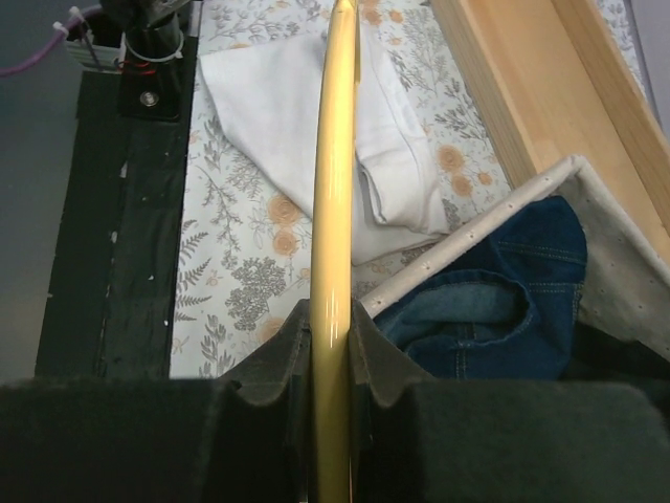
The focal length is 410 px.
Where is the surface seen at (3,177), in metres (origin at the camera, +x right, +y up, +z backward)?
(-0.352, 0.083, -0.432)

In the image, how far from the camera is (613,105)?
0.621 metres

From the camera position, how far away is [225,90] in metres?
0.500

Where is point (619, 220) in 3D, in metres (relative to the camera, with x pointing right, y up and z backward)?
(0.250, 0.031, -0.359)

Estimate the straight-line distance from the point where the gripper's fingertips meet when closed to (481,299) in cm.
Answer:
25.5

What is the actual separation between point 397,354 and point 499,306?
0.993 ft

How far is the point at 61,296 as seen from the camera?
41.4 centimetres

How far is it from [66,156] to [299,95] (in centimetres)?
28.1

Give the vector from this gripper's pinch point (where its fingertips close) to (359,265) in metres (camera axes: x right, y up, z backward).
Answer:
(0.030, 0.008, -0.337)

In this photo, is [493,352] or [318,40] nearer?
[493,352]

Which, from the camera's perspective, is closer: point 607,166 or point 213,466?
point 213,466

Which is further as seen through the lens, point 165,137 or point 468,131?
point 468,131

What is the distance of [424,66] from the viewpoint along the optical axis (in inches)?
23.13

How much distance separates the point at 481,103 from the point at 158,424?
62.7 cm

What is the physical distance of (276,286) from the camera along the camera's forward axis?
18.17 inches

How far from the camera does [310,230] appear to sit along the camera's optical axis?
48.8 centimetres

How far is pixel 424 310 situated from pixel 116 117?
1.340ft

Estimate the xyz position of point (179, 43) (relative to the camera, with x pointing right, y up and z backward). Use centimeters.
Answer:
(-18.7, 25.5, -49.0)

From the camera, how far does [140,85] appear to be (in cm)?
48.5

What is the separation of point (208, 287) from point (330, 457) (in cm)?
37.4

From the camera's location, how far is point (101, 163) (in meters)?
0.457

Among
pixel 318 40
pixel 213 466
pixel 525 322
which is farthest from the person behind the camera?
pixel 318 40

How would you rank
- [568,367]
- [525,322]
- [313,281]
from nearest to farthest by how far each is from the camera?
[313,281]
[525,322]
[568,367]

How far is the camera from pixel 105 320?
0.417 metres

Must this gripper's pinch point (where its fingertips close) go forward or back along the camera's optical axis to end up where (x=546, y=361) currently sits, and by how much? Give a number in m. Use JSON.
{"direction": "forward", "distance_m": 0.223}

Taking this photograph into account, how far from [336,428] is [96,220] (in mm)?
433

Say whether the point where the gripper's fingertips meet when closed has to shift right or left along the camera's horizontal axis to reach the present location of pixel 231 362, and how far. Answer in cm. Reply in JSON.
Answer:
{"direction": "left", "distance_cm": 10.7}
